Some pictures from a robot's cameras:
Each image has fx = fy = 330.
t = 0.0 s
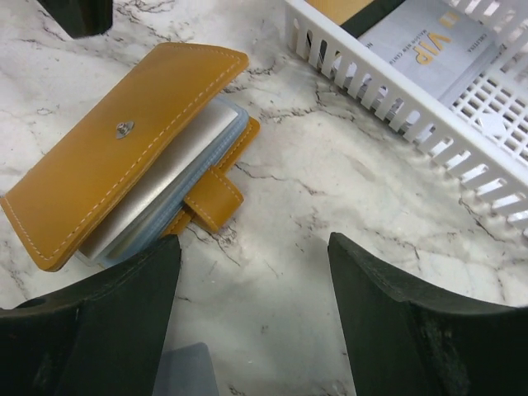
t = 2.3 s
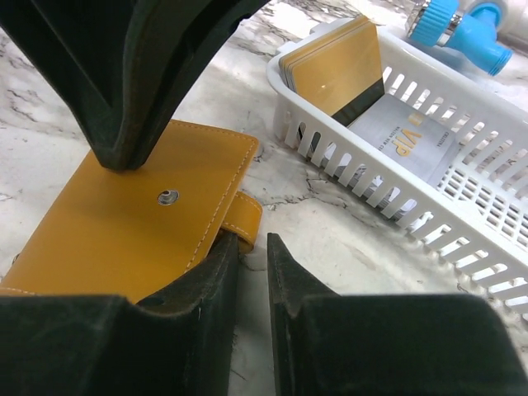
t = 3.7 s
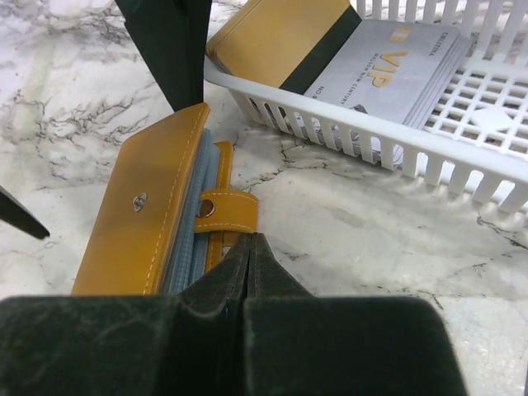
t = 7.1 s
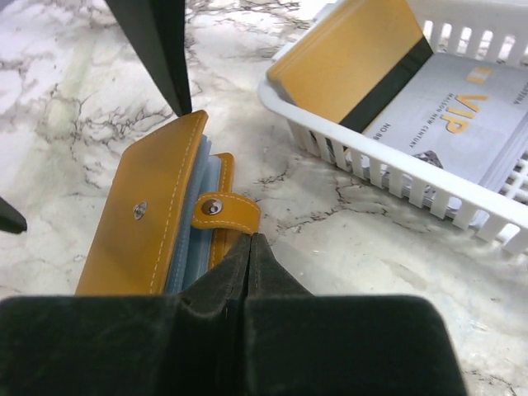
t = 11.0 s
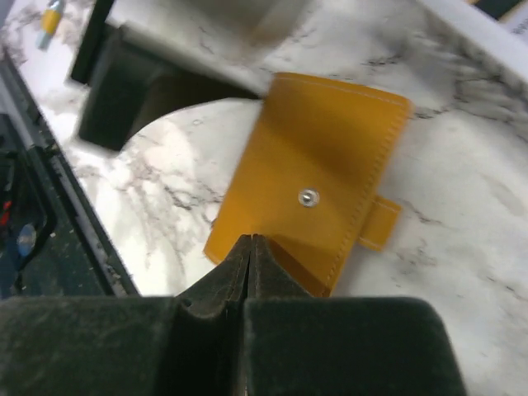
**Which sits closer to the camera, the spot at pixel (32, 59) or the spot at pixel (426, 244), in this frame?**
spot at pixel (426, 244)

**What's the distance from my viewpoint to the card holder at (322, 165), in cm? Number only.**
14.2

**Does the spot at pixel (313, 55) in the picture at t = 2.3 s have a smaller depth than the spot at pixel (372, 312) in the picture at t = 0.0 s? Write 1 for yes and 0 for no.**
0

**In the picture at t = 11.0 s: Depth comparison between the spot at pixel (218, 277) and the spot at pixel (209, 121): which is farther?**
spot at pixel (209, 121)

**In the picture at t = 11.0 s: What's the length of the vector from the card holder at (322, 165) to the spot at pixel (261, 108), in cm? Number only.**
5.0

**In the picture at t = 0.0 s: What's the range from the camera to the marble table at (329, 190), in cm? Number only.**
16.7

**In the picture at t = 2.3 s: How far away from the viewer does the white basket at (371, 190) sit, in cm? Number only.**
17.3

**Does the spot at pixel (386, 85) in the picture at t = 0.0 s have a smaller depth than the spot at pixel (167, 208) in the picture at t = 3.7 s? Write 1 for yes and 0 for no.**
0

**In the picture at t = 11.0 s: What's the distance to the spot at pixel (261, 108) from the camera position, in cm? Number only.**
16.9

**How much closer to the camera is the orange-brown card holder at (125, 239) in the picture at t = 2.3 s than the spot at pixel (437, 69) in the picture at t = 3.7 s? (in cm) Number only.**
3.5

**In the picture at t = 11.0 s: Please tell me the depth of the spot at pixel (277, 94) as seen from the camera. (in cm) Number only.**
16.3

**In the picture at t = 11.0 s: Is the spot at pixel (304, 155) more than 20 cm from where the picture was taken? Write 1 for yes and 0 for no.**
0

